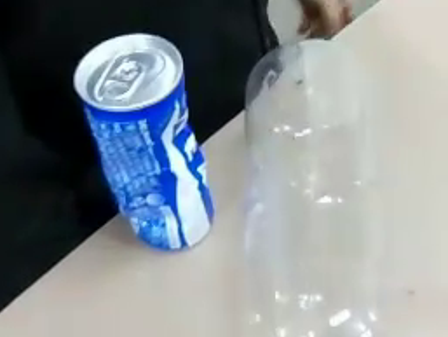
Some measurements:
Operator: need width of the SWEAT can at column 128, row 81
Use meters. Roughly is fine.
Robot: 0.05 meters
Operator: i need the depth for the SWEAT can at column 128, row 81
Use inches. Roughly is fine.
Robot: 11 inches
